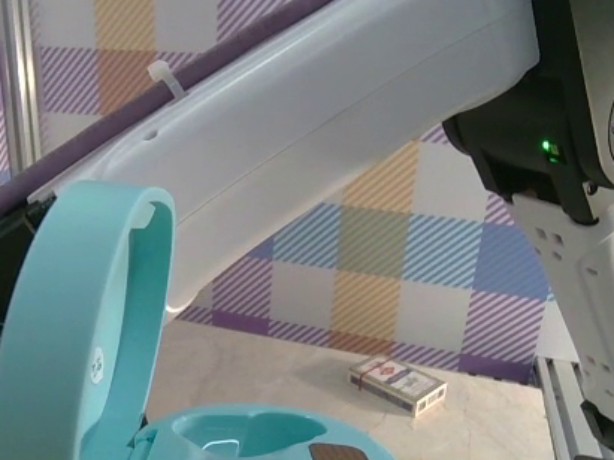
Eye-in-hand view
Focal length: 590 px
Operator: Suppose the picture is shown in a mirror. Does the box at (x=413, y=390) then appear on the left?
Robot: yes
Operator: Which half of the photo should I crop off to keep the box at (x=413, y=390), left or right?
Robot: left
